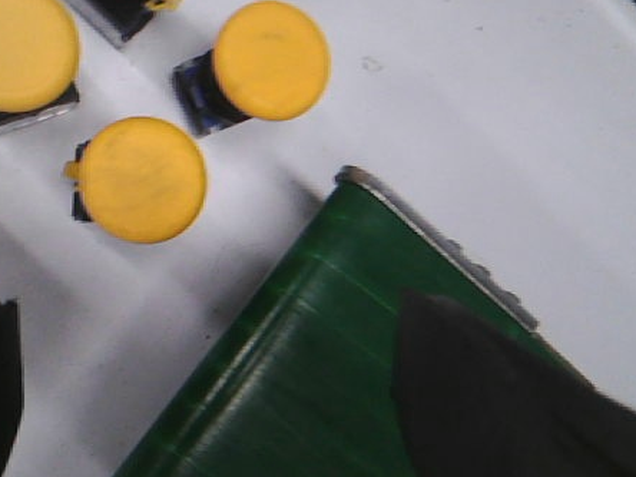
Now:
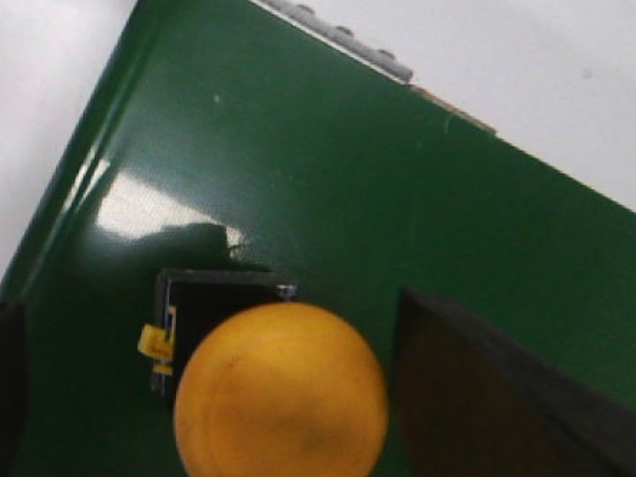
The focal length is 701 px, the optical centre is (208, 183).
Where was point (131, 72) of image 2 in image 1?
[307, 268]
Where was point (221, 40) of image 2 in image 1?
[386, 260]
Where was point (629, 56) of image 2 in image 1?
out of view
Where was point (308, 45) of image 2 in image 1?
[455, 279]
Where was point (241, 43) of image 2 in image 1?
[401, 266]
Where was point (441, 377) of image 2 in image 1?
on the gripper
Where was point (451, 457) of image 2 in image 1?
on the gripper
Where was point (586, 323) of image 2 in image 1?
out of view
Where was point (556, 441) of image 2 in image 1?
on the gripper
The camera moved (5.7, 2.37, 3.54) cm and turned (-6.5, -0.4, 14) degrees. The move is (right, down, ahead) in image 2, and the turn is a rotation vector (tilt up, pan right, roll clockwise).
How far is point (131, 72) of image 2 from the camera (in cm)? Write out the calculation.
Match in image 1: (307, 268)
Lens distortion: small
Without the rotation = (307, 268) rotated by (6.5, 0.4, -14) degrees = (319, 162)
Disparity in x = 319 - 131 = 188 px
Pixels from centre = 319 - 208 = 111 px
Depth = (focal length * move right - pixels from centre * move ahead) / disparity = (701 * 5.7 - 111 * 3.54) / 188 = (3995.7 - 392.94) / 188 = 3602.76 / 188 = 19.2 cm
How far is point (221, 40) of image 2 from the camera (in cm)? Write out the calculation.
Match in image 1: (386, 260)
Lens distortion: small
Without the rotation = (386, 260) rotated by (6.5, 0.4, -14) degrees = (394, 135)
Disparity in x = 394 - 221 = 173 px
Pixels from centre = 394 - 208 = 186 px
Depth = (focal length * move right - pixels from centre * move ahead) / disparity = (701 * 5.7 - 186 * 3.54) / 173 = (3995.7 - 658.44) / 173 = 3337.26 / 173 = 19.3 cm
